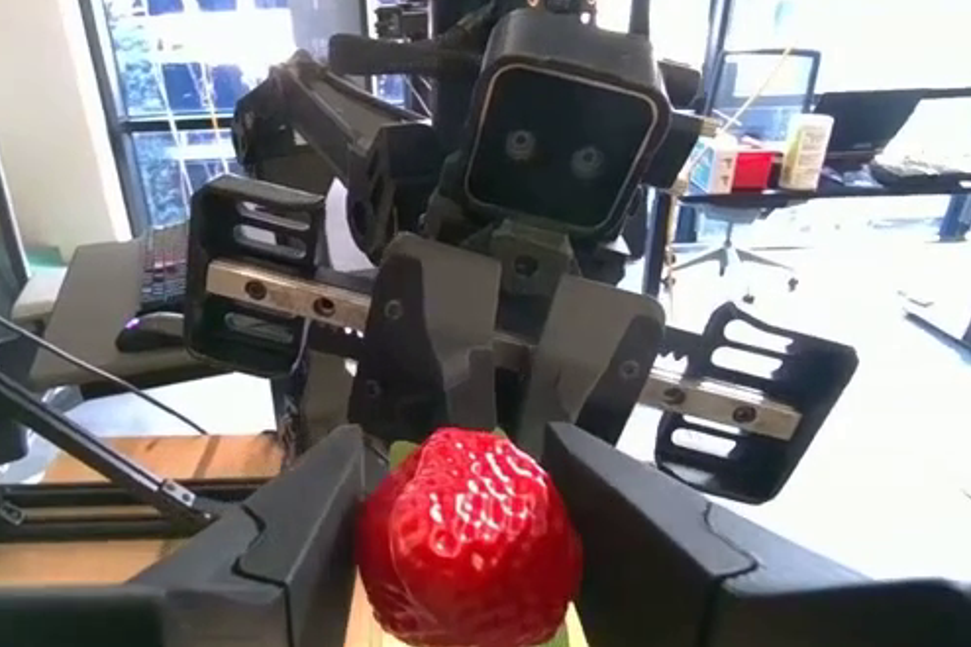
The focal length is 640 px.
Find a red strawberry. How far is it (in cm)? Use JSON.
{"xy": [465, 544], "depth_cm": 7.7}
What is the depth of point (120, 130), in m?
3.436
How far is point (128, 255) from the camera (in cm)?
122.9
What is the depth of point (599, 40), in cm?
16.8
